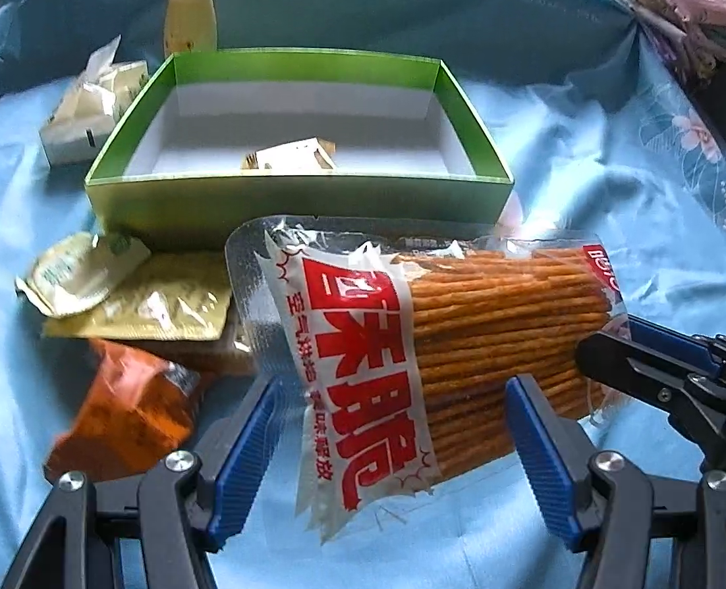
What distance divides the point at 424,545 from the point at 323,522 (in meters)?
0.100

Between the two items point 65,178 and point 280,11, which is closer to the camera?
point 65,178

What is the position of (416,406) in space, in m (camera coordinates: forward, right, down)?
(0.109, 0.014, 0.031)

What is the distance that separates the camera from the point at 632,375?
0.116m

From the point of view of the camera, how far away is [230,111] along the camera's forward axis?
36.9 centimetres

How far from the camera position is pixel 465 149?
1.015 feet

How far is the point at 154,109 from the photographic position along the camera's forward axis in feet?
0.954

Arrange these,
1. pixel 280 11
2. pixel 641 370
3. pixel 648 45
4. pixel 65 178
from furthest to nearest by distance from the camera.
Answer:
pixel 648 45 → pixel 280 11 → pixel 65 178 → pixel 641 370

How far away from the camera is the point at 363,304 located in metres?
0.104

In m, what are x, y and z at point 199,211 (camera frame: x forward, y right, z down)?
(0.224, -0.099, -0.048)

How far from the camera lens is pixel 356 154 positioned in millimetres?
349

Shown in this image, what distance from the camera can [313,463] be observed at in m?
0.096

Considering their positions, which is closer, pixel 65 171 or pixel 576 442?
pixel 576 442

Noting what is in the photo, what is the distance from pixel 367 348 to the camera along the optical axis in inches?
4.09

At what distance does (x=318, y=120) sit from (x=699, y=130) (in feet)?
1.969

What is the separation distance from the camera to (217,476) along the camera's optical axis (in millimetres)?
75

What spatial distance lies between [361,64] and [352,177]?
7.89 inches

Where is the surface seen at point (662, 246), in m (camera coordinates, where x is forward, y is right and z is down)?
(0.340, 0.315, -0.049)

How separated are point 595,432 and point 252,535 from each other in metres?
0.202

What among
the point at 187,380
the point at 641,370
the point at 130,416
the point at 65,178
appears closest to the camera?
the point at 641,370

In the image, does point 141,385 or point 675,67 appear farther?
point 675,67

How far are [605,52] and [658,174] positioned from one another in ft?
0.814

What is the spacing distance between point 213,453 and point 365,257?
0.065 meters
